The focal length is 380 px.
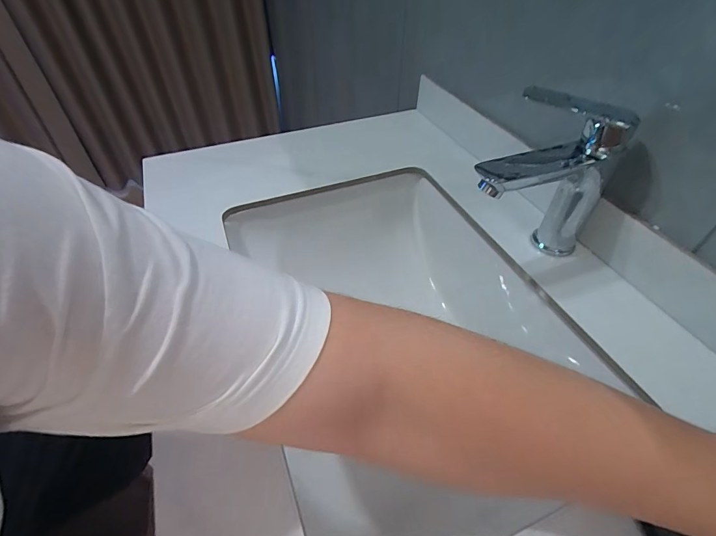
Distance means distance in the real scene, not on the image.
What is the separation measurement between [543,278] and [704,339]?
5.82 inches

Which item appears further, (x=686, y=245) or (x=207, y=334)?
(x=686, y=245)

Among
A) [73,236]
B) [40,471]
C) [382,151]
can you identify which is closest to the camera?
[73,236]

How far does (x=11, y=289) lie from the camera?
0.479 feet

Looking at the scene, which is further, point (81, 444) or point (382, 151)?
point (382, 151)

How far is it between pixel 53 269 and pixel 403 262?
0.491 metres

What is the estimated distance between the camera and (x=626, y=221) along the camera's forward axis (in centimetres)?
39.4

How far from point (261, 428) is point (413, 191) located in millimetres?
457

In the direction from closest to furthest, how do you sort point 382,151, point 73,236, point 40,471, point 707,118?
point 73,236
point 707,118
point 40,471
point 382,151

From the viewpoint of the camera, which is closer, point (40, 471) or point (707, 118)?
point (707, 118)

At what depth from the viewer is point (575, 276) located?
0.419 metres

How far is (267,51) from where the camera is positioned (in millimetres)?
1603

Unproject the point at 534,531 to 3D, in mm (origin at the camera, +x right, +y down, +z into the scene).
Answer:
(120, 179, 256)

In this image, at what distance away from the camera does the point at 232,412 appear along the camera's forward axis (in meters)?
0.194

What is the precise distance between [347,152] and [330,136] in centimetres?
5.0

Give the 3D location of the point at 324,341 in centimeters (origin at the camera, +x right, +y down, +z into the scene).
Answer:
(-1.8, 4.0, 20.5)

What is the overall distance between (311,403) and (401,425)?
0.051m

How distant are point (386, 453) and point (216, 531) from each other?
0.468 ft

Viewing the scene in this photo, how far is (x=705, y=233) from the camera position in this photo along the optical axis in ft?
1.136

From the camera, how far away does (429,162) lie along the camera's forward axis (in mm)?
731

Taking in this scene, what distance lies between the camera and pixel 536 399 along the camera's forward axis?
19.7 cm

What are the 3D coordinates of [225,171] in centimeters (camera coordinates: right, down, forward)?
(-21.2, -15.5, 60.6)

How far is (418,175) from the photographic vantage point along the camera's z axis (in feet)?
1.903
